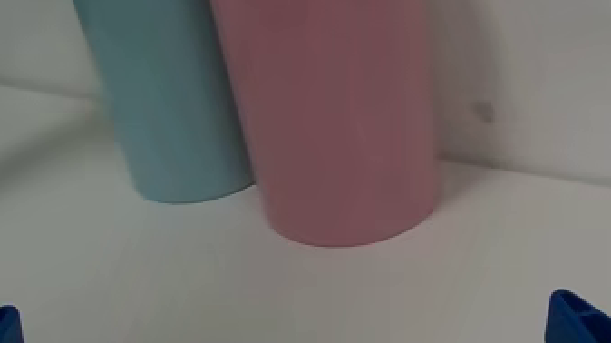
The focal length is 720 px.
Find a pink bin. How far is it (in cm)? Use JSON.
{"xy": [325, 49], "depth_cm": 46.0}
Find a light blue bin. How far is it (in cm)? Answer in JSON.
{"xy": [147, 22], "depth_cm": 55.3}
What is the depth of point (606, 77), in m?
0.514
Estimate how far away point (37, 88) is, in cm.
99.1
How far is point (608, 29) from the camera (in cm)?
49.9
